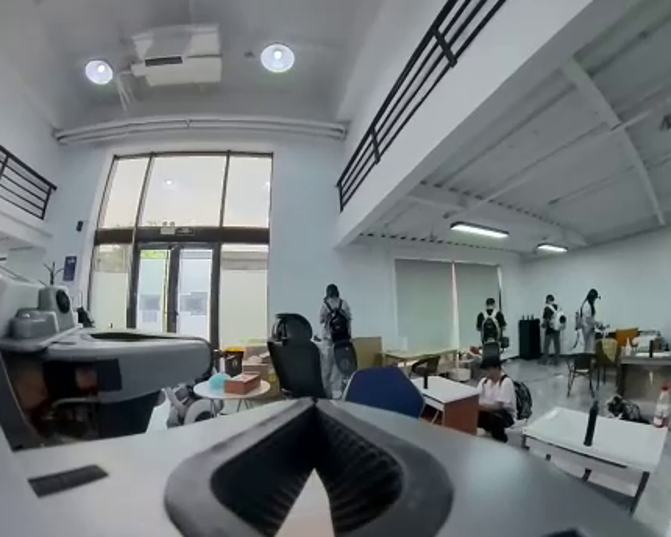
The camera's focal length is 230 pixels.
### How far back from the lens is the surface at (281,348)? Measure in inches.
about 50.5 in

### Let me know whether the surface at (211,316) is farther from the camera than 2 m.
yes

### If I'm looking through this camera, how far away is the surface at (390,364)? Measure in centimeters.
about 377.8 cm

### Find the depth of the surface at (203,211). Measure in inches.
about 151.6 in

